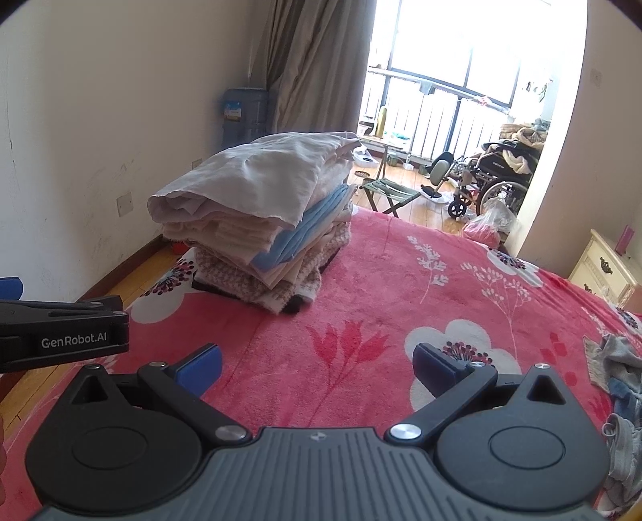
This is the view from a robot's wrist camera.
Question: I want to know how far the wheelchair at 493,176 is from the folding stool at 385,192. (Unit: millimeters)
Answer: 974 mm

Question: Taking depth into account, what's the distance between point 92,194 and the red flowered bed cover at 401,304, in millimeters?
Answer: 1200 mm

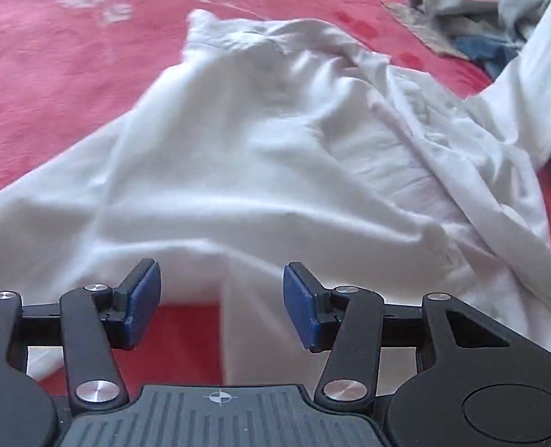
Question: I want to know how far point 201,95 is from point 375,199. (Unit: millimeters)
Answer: 166 mm

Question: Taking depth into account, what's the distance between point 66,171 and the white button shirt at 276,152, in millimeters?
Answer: 159 mm

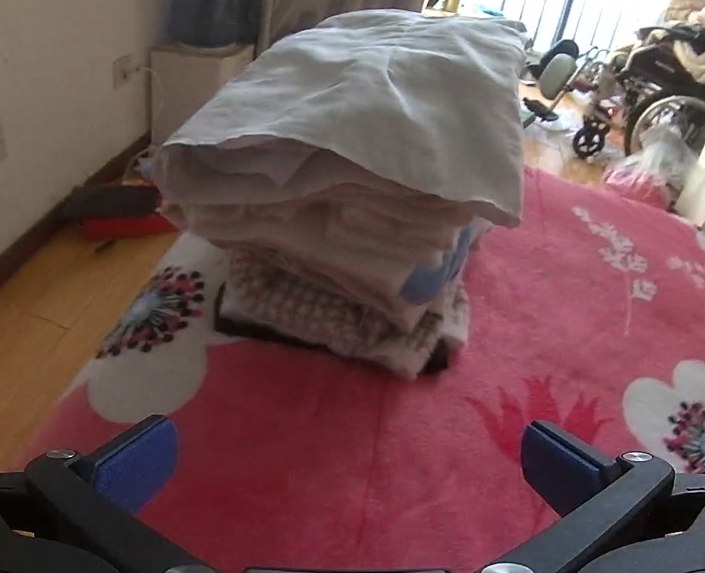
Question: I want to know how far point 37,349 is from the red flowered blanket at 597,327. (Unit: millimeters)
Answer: 1051 mm

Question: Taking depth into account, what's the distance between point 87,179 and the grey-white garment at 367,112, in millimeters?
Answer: 1334 mm

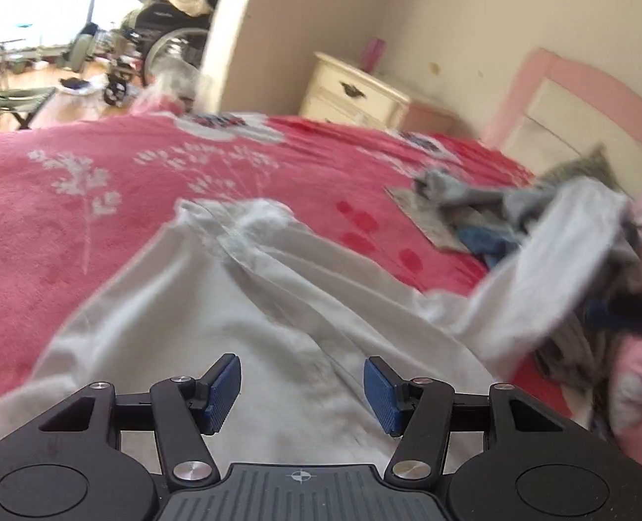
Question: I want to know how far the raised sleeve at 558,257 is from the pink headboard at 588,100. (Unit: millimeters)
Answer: 1047 mm

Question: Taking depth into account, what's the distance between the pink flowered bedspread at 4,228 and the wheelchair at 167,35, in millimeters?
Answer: 1738 mm

